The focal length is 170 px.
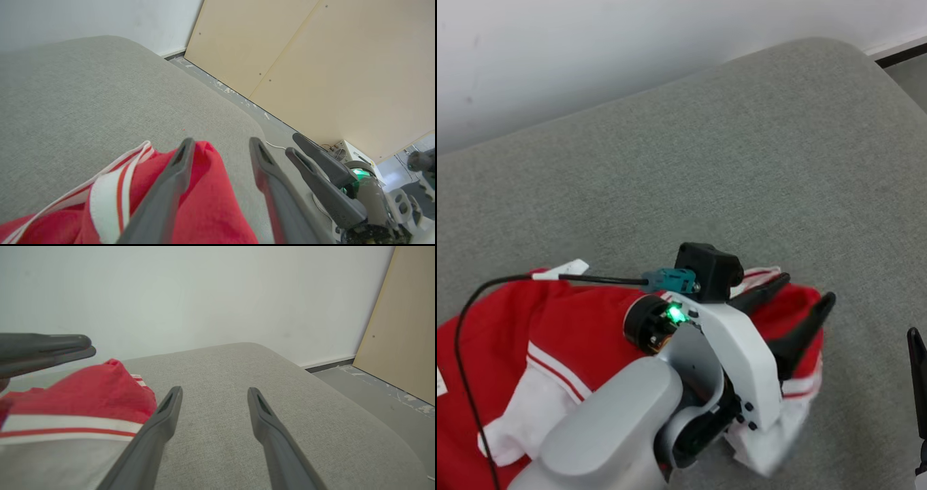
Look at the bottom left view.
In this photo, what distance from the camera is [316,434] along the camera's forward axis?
0.743ft

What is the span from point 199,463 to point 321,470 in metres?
0.142

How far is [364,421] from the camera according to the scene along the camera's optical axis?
0.823 ft

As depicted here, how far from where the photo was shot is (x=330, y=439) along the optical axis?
0.220 meters

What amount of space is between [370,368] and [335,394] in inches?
40.11

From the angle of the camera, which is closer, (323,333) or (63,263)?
(63,263)

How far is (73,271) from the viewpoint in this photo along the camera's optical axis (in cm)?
47.4

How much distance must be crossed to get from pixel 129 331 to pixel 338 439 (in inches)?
25.88

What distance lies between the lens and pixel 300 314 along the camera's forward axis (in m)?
0.805

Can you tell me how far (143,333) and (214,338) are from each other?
0.925 ft

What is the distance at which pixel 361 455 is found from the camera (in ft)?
0.668

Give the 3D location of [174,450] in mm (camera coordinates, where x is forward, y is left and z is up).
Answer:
(203, 51, -102)

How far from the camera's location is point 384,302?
2.813 ft

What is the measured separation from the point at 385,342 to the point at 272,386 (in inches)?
41.49

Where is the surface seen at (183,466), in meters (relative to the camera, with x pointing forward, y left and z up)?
(0.188, 0.038, -0.113)

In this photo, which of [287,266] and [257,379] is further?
[287,266]

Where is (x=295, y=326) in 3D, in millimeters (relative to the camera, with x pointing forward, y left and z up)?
(832, -405, 208)

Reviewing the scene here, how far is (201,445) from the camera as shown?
0.683ft

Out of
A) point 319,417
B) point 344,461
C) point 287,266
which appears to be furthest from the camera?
point 287,266

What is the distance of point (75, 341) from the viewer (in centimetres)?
10.6

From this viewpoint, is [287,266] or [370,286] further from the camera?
[370,286]

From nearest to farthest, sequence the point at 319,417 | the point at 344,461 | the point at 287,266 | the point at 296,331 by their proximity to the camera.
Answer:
1. the point at 344,461
2. the point at 319,417
3. the point at 287,266
4. the point at 296,331

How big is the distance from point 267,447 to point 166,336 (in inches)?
25.05
